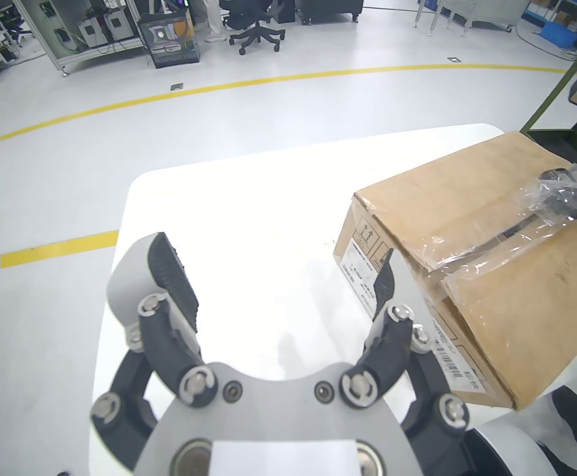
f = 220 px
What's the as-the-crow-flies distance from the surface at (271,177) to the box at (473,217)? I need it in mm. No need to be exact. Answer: I get 374 mm.
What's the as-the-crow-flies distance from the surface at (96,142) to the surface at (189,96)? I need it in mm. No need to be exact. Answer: I get 847 mm.
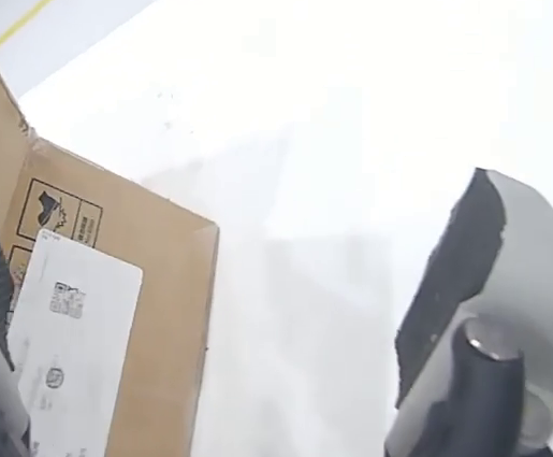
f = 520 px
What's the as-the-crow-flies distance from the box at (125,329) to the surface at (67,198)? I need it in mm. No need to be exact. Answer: I get 83 mm.
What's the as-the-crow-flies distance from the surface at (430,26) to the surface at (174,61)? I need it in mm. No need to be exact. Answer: I get 264 mm.
